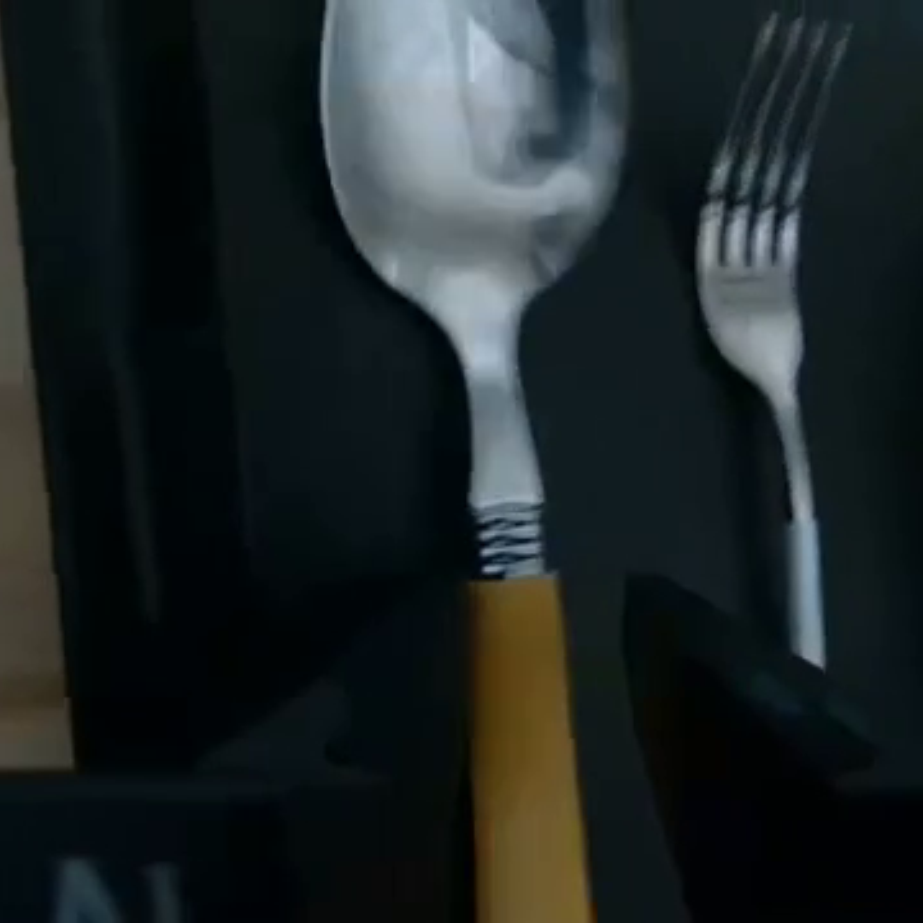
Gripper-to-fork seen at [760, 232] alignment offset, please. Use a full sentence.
The lateral and vertical move bringing the gripper in line with the fork seen at [760, 232] is 37 mm right and 45 mm up.

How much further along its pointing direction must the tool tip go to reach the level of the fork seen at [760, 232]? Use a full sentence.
The forward offset of the fork seen at [760, 232] from the gripper's fingertips along the approach axis is 48 mm.

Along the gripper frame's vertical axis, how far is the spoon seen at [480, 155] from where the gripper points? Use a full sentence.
In the end effector's frame, the spoon seen at [480, 155]'s up/down displacement from the approach line is 57 mm up.

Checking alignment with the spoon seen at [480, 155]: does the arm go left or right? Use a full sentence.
The side of the gripper that the spoon seen at [480, 155] is on is the left.

